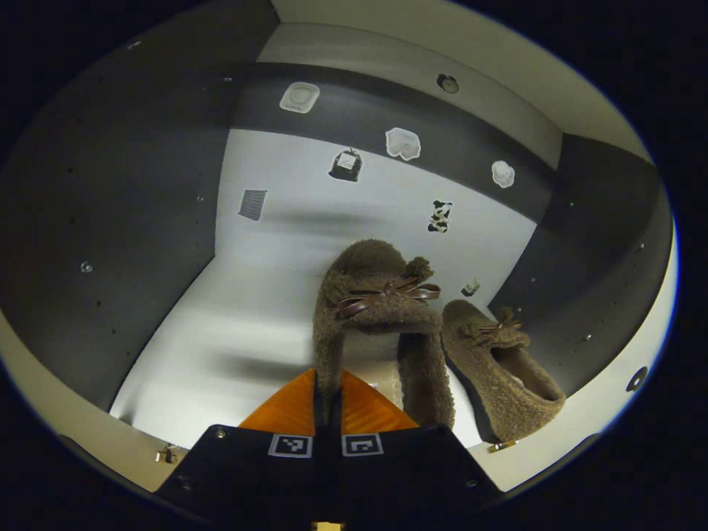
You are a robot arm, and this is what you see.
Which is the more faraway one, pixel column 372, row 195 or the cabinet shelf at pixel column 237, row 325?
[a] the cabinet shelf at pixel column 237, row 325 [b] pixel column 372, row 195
b
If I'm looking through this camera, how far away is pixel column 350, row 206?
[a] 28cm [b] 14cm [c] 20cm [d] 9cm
a
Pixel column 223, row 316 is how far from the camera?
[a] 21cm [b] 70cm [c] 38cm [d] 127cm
a
